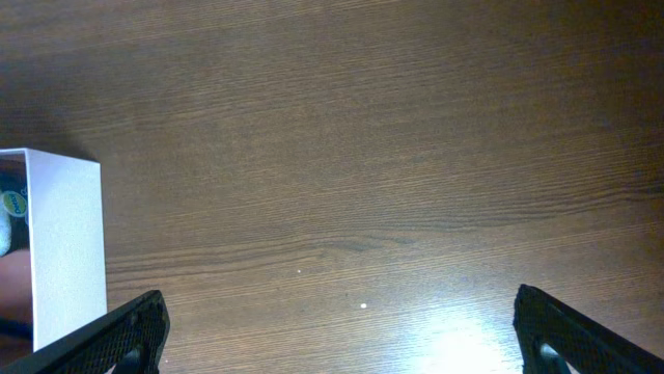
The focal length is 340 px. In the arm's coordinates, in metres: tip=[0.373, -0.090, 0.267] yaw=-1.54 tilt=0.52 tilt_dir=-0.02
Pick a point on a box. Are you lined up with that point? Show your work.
Box: at (67, 271)
Going straight down, the gripper lands at: (321, 240)
Gap right in the picture ≈ -0.233 m
Gap up in the picture ≈ -0.027 m
Picture right, in the arm's axes = (cos(yaw), sin(yaw)) = (cos(-1.54), sin(-1.54)) = (0.031, -1.000)
Picture up, in the arm's axes = (-sin(yaw), cos(yaw)) = (1.000, 0.031)
Move = gap right * picture right + gap up * picture up = -0.233 * (0.031, -1.000) + (-0.027) * (1.000, 0.031) = (-0.034, 0.232) m
Target = tip + move = (0.373, -0.090) + (-0.034, 0.232) = (0.339, 0.142) m
Distance to move = sqrt((-0.034)^2 + 0.232^2) = 0.234 m
Lined up (within 0.02 m)? 0.234 >= 0.02, so no
